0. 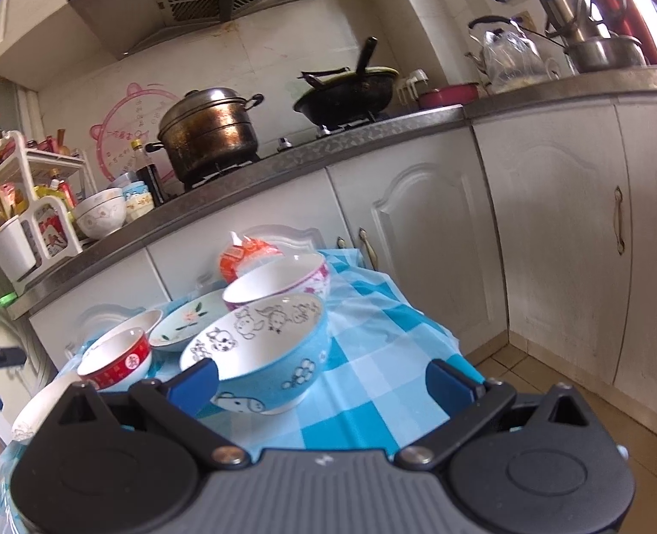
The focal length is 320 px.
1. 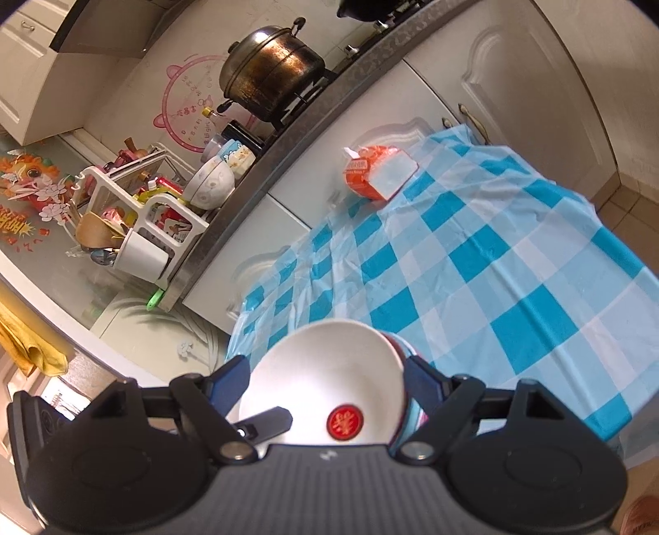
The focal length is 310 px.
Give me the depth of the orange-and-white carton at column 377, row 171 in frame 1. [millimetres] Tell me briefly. It's roughly 452 mm from the lens.
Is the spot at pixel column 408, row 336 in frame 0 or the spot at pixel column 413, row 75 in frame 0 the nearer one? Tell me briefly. The spot at pixel column 408, row 336 in frame 0 is nearer the lens.
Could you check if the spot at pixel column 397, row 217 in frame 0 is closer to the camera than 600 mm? no
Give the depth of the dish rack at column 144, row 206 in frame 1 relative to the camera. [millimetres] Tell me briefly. Close to 594 mm.
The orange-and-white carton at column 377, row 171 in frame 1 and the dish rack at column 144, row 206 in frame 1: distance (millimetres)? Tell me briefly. My estimate is 516 mm.
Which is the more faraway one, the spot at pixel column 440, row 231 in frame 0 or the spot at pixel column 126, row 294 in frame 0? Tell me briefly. That would be the spot at pixel column 440, row 231 in frame 0.
